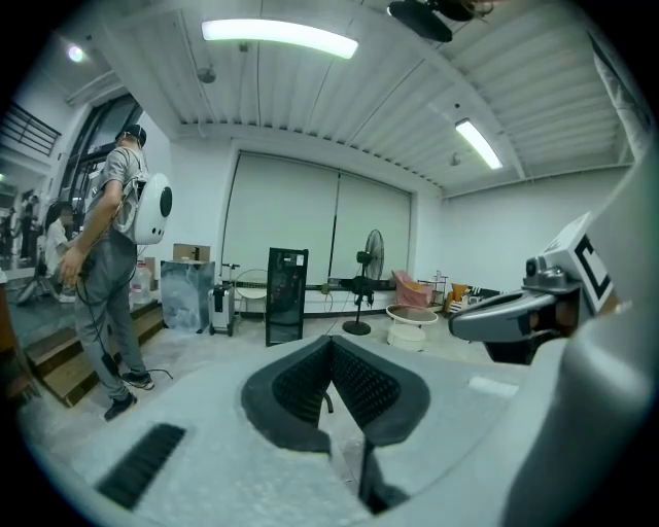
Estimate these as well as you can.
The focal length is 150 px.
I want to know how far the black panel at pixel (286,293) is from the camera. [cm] 152.6cm
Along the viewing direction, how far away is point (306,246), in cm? 261.7cm
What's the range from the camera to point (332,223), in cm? 273.1cm
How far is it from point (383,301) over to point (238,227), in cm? 290.1cm
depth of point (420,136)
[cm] 182.1cm
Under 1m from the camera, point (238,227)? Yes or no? No
